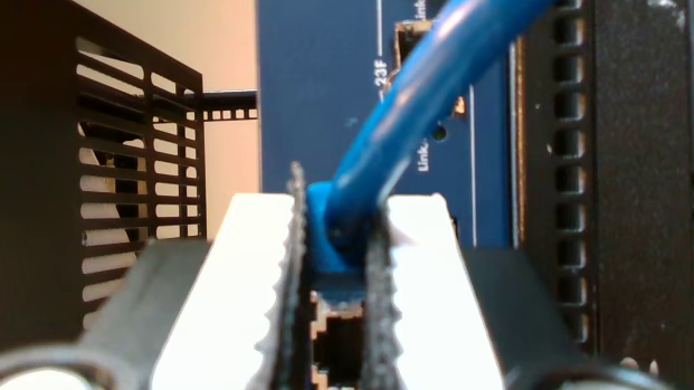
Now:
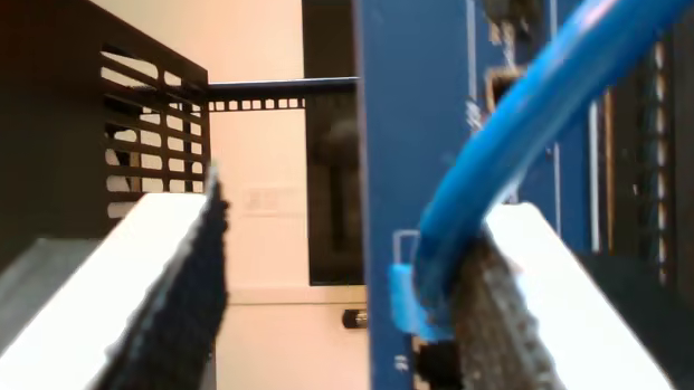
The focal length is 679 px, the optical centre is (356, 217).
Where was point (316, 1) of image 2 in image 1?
hidden
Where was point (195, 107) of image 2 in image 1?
[189, 114]
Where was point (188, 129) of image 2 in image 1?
[182, 133]
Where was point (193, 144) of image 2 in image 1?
[188, 150]
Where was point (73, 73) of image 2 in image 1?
[43, 68]
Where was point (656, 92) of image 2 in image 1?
[576, 37]
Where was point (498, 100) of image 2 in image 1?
[405, 57]
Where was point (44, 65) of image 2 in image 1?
[9, 58]
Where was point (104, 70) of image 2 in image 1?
[80, 67]
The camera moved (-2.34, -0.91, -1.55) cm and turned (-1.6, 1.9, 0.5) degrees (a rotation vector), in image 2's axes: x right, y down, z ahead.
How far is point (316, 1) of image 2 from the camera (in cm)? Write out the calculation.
Same point in image 1: hidden, so can't triangulate
Depth by eye ≈ 266.7 cm
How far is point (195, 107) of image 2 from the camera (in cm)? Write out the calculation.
Same point in image 1: (189, 114)
Lens distortion: small
Corrected for the turn = (189, 114) rotated by (1.6, -1.9, -0.5) degrees = (163, 95)
Disparity in x = 163 - 195 = -32 px
Pixels from centre = 163 - 356 = -193 px
Depth = (focal length × move right - pixels from centre × move ahead) / disparity = (679 × (-2.34) - (-193) × (-1.55)) / (-32) = (-1588.86 - 299.15) / (-32) = -1888.01 / (-32) = 59.0 cm
